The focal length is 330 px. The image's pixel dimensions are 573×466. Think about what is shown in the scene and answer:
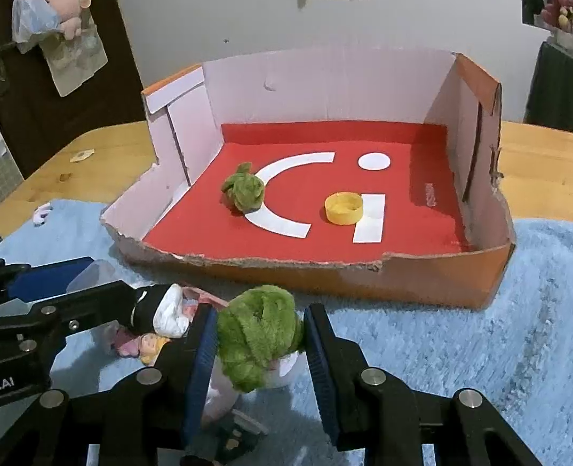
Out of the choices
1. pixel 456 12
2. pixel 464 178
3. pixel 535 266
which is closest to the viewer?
pixel 535 266

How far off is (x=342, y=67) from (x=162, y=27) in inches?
54.25

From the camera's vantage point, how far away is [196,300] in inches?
8.55

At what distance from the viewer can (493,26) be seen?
0.865m

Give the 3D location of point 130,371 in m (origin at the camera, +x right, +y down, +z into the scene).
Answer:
(-0.097, 0.088, 0.179)

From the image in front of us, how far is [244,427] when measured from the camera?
0.140 m

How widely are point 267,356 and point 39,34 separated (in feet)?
4.314

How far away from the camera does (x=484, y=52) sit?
94.7cm

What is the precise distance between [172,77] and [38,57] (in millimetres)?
1147

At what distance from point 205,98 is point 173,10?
1246mm

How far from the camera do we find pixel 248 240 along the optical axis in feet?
0.822

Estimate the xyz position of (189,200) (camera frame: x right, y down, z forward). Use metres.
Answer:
(-0.094, -0.031, 0.310)

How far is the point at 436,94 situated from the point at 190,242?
271 mm

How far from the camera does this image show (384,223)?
245 mm

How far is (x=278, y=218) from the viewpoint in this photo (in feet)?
0.879

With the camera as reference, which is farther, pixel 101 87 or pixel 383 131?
pixel 101 87

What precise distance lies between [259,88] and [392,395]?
337 mm

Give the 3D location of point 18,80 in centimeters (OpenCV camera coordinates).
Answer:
(-97.0, -56.6, 81.4)

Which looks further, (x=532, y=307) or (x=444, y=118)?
(x=444, y=118)

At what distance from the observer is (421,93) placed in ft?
0.948

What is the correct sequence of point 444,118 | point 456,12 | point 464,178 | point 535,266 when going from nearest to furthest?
point 535,266 → point 464,178 → point 444,118 → point 456,12

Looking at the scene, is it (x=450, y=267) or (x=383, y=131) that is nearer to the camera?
(x=450, y=267)

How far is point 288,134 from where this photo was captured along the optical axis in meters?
0.360
